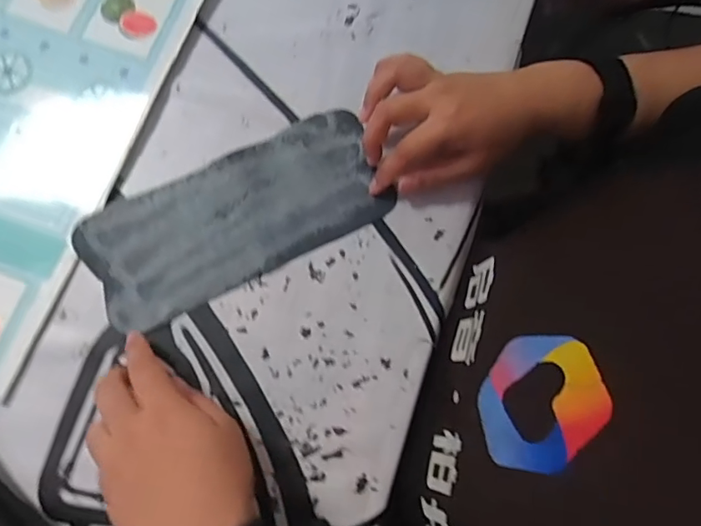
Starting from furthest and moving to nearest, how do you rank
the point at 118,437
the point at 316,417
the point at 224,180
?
1. the point at 224,180
2. the point at 316,417
3. the point at 118,437

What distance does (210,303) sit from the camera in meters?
0.371

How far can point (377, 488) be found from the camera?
34.1cm

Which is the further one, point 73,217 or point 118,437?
point 73,217

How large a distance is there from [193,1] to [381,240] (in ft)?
0.844

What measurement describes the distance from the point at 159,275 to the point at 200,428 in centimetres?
13.0

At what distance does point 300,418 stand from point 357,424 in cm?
4.0

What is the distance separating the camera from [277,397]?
35.6 centimetres

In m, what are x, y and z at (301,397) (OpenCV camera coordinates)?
(-0.034, 0.094, 0.356)

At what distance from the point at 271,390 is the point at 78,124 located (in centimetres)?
25.8

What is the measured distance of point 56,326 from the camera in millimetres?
363

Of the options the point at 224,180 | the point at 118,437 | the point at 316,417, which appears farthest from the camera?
the point at 224,180

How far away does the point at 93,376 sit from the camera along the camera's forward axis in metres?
0.356

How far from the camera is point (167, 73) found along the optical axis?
415mm

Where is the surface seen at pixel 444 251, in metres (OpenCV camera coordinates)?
(0.071, -0.009, 0.384)

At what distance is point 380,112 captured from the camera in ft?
1.178

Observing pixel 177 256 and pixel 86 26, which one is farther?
pixel 86 26

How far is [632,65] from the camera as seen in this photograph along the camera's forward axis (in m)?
0.391

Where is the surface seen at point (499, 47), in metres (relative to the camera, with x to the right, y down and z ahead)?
(0.128, -0.185, 0.437)

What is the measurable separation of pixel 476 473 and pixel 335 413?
0.340 feet

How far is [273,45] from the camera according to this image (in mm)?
427

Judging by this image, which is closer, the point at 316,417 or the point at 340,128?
the point at 316,417

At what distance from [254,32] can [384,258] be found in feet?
0.725
